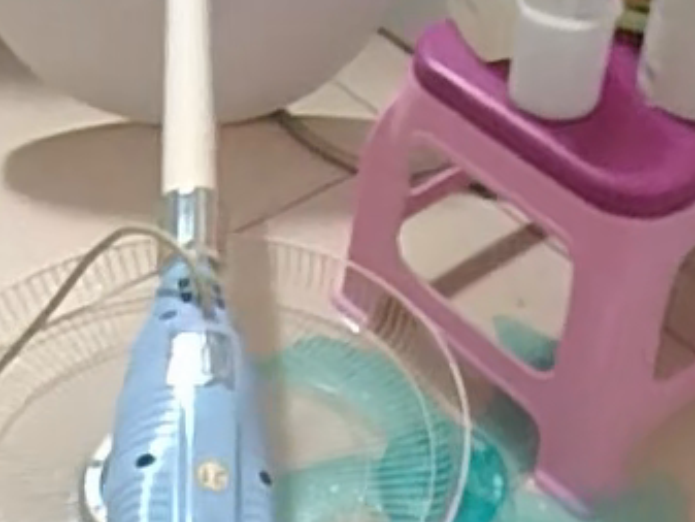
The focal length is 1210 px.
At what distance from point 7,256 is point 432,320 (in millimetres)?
379

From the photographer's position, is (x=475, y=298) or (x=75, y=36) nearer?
(x=475, y=298)

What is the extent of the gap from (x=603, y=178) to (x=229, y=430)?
29.4 centimetres

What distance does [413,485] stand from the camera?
87.9 cm

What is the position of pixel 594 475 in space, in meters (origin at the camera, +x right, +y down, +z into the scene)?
(0.188, 0.163, 0.918)

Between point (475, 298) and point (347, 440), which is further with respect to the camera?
point (475, 298)

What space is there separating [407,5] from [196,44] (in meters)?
0.229

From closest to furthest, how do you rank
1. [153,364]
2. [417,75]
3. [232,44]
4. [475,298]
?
1. [153,364]
2. [417,75]
3. [475,298]
4. [232,44]

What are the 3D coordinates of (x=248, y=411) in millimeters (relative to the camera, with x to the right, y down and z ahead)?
(-49, 75, 608)

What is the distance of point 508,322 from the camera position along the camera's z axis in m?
1.018

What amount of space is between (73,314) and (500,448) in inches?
14.57

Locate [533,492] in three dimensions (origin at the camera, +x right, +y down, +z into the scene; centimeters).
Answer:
(13.8, 17.2, 89.7)

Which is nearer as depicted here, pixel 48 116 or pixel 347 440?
pixel 347 440

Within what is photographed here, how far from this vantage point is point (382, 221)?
0.966 meters

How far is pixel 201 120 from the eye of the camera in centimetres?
114.5

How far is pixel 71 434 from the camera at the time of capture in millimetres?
949

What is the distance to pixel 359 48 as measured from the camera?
122.5 cm

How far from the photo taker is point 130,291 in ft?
3.365

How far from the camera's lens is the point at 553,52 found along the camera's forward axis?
76.3cm

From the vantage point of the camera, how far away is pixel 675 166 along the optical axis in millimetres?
760

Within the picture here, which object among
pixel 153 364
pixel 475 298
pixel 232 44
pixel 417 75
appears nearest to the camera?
pixel 153 364

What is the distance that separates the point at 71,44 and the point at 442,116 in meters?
0.576

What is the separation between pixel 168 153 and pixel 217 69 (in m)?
0.114
